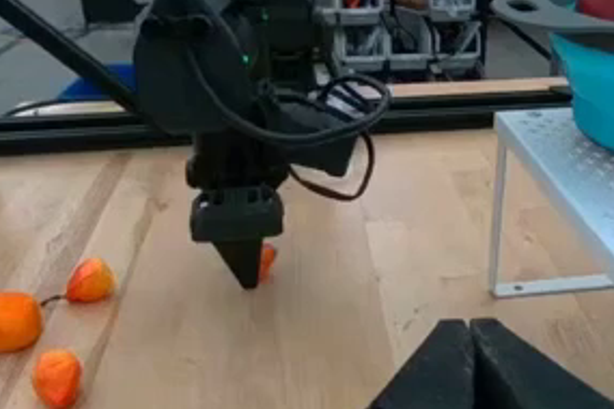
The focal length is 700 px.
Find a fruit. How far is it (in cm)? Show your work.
Location: (3, 317)
Endpoints: (5, 293), (5, 351)
Size in the image = 351 - 293 = 58 px
Physical size ≈ 3.8 cm
Distance from the camera = focal length · physical size / size in the image = 700 · 3.8 / 58 = 45.9 cm
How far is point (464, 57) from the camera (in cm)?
248.1
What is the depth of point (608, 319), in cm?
48.8
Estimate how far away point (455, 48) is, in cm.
248.4
